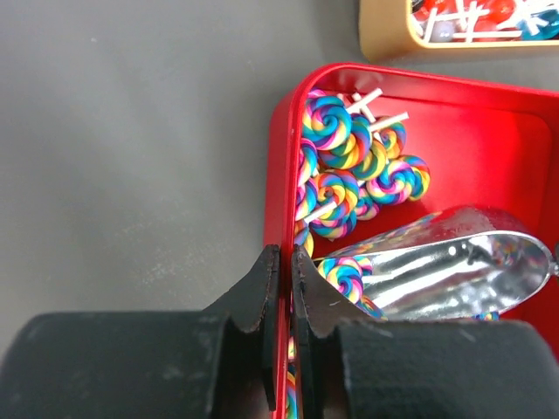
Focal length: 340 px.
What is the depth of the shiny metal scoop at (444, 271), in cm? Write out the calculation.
True size ≈ 8.4 cm
Endpoints: (372, 300), (533, 237)
Apparent size = √((533 - 372)² + (300 - 237)²) = 173 px
Distance = focal length · true size / apparent size = 340 · 8.4 / 173 = 16.5 cm
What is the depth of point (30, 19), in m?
0.16
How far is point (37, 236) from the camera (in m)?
0.18
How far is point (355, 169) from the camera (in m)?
0.18
